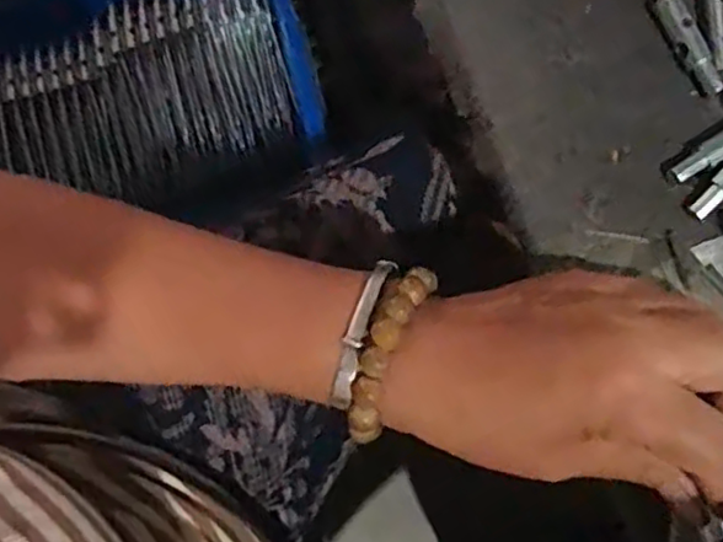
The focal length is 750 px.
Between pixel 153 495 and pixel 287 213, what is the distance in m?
0.168

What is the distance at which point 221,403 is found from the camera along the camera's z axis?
17.32 inches

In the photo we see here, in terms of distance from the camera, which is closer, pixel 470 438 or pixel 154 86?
pixel 470 438

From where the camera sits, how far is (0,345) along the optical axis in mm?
320

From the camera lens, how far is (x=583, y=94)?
0.342m

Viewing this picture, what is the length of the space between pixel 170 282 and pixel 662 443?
0.643ft

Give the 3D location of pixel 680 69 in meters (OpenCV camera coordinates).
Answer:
(0.146, -0.092, 0.336)

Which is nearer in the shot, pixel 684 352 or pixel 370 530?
pixel 684 352

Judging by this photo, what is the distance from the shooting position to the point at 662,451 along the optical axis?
0.255m

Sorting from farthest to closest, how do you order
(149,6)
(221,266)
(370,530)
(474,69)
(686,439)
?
(370,530)
(149,6)
(474,69)
(221,266)
(686,439)

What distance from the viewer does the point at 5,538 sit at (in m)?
0.265

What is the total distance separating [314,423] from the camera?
18.05 inches

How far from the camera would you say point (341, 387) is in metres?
0.293

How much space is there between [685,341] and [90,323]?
0.759ft

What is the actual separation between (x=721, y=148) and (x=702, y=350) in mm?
106

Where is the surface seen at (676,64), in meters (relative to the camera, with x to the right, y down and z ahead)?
(0.145, -0.095, 0.337)

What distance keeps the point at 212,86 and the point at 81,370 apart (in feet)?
1.141

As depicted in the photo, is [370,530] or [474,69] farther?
[370,530]

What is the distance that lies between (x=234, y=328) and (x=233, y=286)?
17 mm

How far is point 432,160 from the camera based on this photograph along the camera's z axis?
0.412 meters

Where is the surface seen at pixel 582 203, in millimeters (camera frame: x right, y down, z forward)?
(98, -30, 328)

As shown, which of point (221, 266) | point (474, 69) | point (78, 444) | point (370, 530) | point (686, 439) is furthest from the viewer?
point (370, 530)

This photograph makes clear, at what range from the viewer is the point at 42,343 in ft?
1.049
